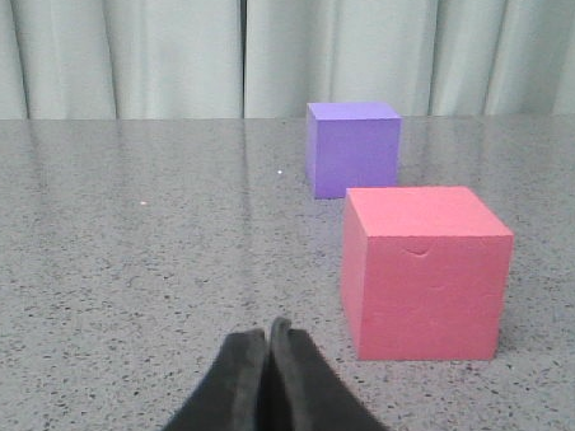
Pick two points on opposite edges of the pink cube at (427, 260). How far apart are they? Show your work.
True size: about 8.0 cm
Endpoints: (427, 187), (427, 359)
Size in pixels = 359 - 187 = 172 px
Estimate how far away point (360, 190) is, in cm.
29.8
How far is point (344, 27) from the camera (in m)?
0.681
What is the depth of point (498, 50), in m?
0.698
